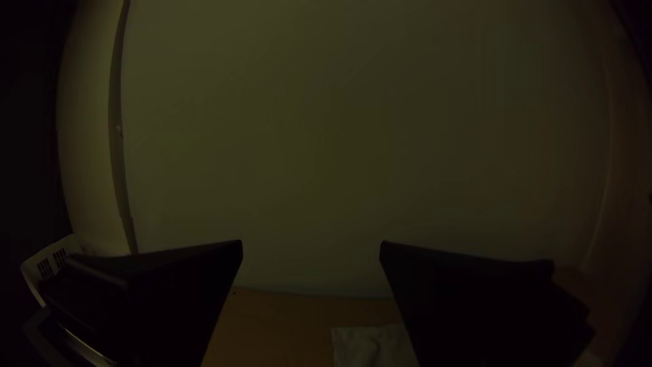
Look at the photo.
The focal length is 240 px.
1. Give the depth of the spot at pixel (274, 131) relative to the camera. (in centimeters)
Roughly 46.0 centimeters
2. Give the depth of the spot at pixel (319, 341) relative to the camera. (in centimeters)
Roughly 38.0 centimeters
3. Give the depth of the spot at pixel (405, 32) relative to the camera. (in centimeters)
Roughly 38.3 centimeters
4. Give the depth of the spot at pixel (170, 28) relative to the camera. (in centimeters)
Roughly 41.8 centimeters
